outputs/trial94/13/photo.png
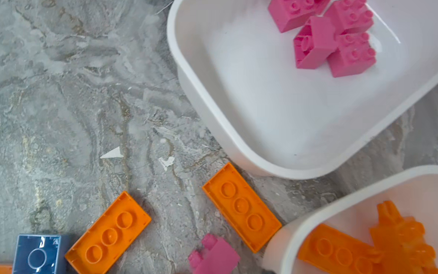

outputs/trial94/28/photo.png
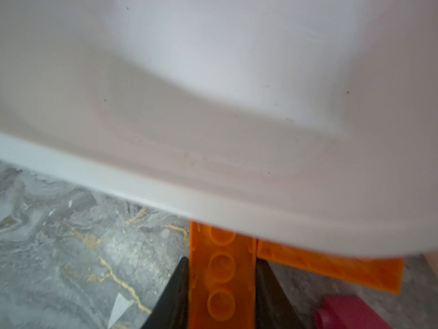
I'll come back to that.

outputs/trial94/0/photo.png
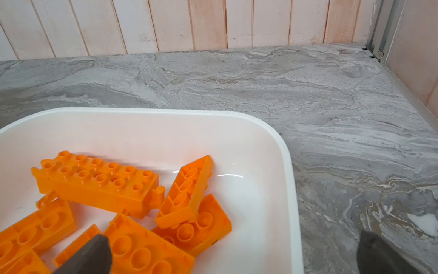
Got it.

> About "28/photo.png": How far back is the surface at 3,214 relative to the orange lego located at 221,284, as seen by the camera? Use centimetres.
2.8 cm
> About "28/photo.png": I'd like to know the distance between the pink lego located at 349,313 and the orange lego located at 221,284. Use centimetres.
6.2 cm
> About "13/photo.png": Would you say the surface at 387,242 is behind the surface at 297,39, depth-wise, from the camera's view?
no
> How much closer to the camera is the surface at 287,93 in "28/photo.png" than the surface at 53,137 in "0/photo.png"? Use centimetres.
14.8 cm
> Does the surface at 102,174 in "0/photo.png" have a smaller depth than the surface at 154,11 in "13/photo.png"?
yes
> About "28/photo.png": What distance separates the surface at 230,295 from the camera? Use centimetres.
7.9 cm
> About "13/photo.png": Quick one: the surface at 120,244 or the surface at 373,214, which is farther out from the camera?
the surface at 373,214
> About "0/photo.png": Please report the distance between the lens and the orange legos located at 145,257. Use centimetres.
18.2 cm
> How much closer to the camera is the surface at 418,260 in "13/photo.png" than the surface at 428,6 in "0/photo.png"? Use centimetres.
13.0 cm
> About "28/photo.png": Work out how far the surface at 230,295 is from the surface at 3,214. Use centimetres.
13.8 cm
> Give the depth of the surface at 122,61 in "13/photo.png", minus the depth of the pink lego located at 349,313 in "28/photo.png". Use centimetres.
14.9 cm
